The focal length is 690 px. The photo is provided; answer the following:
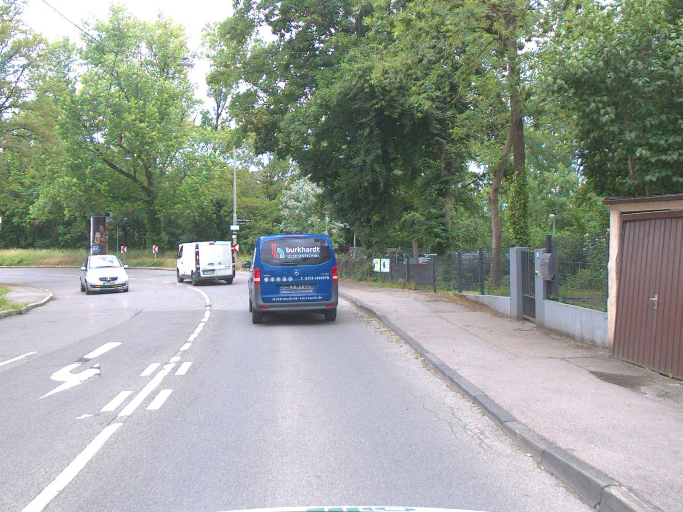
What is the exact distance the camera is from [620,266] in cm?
973

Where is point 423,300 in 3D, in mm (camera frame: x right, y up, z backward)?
(2150, -1115, -18085)

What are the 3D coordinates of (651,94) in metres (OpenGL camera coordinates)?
(4.46, 2.21, -10.03)

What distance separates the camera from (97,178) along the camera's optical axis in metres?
50.9

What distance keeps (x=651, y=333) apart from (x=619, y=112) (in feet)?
10.1

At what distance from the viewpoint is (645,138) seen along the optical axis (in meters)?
11.5

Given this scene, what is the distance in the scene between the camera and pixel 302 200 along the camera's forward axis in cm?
4795

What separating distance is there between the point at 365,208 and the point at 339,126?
3308mm

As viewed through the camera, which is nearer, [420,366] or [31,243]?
[420,366]

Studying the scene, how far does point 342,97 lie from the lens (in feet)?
80.5

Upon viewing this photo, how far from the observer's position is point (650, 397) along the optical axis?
7041mm

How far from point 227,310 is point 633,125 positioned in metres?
11.4

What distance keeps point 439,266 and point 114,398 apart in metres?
15.4

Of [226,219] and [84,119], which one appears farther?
[226,219]

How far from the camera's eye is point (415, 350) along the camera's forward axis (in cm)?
1059

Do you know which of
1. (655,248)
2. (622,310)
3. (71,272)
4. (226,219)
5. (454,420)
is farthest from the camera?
(226,219)

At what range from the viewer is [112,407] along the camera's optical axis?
688cm

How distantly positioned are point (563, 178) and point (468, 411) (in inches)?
2157

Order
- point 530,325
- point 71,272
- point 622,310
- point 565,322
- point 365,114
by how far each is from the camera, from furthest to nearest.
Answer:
point 71,272, point 365,114, point 530,325, point 565,322, point 622,310

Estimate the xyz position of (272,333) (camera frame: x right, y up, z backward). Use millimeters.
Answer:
(-1306, -1397, -12943)

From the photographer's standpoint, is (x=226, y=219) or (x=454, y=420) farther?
(x=226, y=219)

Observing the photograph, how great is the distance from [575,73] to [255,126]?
22194mm

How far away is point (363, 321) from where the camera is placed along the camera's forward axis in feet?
48.2
